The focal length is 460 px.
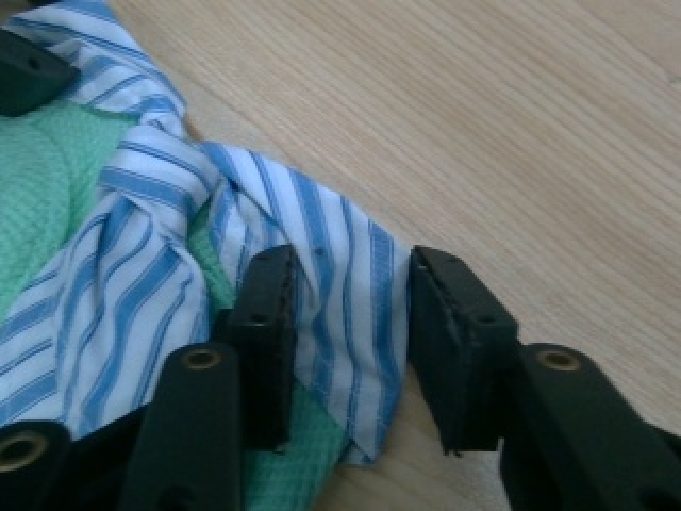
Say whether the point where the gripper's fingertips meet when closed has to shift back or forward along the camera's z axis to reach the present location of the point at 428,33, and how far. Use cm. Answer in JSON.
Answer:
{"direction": "forward", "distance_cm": 2.1}

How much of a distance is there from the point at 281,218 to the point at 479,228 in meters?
0.06

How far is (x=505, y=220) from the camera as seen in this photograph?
11.9 cm

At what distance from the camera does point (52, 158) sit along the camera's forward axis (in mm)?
116

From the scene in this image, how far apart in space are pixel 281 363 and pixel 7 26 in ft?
0.40

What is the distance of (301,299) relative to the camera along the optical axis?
0.294 feet

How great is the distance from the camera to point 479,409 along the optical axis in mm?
70

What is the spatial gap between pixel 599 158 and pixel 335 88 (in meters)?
0.07

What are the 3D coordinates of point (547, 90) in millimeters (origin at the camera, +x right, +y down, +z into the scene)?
(56, -45, 129)

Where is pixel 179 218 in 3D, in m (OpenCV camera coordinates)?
(-0.031, -0.007, 0.088)

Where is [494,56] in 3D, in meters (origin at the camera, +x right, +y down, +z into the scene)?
(0.043, -0.056, 0.132)

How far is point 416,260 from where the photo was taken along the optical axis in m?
0.09

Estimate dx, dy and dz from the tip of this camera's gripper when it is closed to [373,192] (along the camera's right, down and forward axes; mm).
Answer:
(6, -23, 9)

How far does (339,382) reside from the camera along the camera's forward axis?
0.288 feet

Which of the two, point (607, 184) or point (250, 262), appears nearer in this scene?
point (250, 262)

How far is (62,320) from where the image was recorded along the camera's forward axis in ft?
0.29

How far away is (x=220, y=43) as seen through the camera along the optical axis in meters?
0.13

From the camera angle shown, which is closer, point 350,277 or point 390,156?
point 350,277

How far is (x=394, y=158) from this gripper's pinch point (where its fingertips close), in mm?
36

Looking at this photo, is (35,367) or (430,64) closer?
(35,367)

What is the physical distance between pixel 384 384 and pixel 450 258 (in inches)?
1.06

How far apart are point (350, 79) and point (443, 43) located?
29 millimetres

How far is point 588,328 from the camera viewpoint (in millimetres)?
113

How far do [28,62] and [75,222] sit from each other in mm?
42

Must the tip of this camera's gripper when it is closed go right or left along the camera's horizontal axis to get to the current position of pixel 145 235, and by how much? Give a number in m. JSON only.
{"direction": "left", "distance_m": 0.041}
